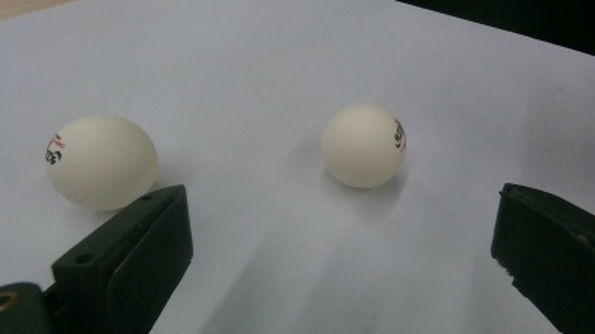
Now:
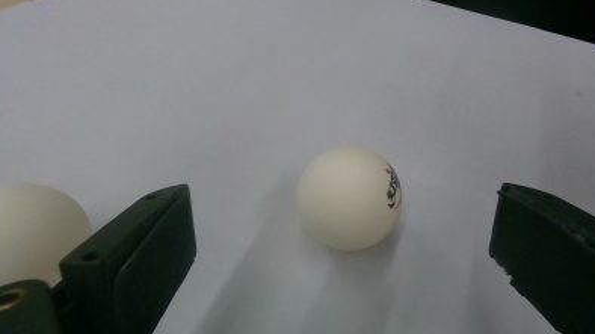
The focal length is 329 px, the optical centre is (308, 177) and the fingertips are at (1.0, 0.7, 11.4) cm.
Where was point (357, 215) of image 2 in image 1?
[370, 152]
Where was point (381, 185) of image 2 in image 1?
[390, 130]
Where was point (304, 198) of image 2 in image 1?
[327, 144]
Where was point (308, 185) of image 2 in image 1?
[332, 132]
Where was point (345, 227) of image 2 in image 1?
[360, 164]
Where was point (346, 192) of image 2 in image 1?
[362, 134]
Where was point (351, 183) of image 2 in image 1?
[366, 127]
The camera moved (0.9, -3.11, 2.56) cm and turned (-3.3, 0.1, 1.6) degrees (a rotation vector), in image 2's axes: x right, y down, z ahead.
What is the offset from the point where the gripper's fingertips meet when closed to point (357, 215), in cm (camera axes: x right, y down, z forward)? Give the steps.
Same point in image 1: (370, 152)
Lens distortion: small
Without the rotation = (370, 152) rotated by (3.3, -0.1, -1.6) degrees = (369, 131)
Disparity in y = 131 − 215 = -84 px
Pixels from centre = 131 − 177 = -46 px
Depth = (focal length × move down − pixels from centre × move ahead) ÷ disparity = (329 × (-3.11) − (-46) × 2.56) ÷ (-84) = (-1023.19 − (-117.76)) ÷ (-84) = -905.43 ÷ (-84) = 10.8 cm
Right of the camera = (x − centre x) × depth ÷ focal length = (357 − 308) × 10.8 ÷ 329 = 1.6 cm
Down from the camera = (y − centre y) × depth ÷ focal length = (215 − 177) × 10.8 ÷ 329 = 1.2 cm
Offset = (right, down, depth) − fingertips = (1.6, 1.2, 10.8) − (1.0, 0.7, 11.4) = (0.6, 0.5, -0.6) cm
If I closed now, would that point be between the fingertips? yes
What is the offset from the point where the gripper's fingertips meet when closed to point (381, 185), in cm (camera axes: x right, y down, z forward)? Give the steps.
Same point in image 1: (390, 130)
Lens distortion: small
Without the rotation = (390, 130) rotated by (3.3, -0.1, -1.6) degrees = (389, 108)
Disparity in y = 108 − 185 = -77 px
Pixels from centre = 108 − 177 = -69 px
Depth = (focal length × move down − pixels from centre × move ahead) ÷ disparity = (329 × (-3.11) − (-69) × 2.56) ÷ (-77) = (-1023.19 − (-176.64)) ÷ (-77) = -846.55 ÷ (-77) = 11.0 cm
Right of the camera = (x − centre x) × depth ÷ focal length = (381 − 308) × 11.0 ÷ 329 = 2.4 cm
Down from the camera = (y − centre y) × depth ÷ focal length = (185 − 177) × 11.0 ÷ 329 = 0.3 cm
Offset = (right, down, depth) − fingertips = (2.4, 0.3, 11.0) − (1.0, 0.7, 11.4) = (1.4, -0.4, -0.4) cm
If I closed now, would that point be between the fingertips? yes
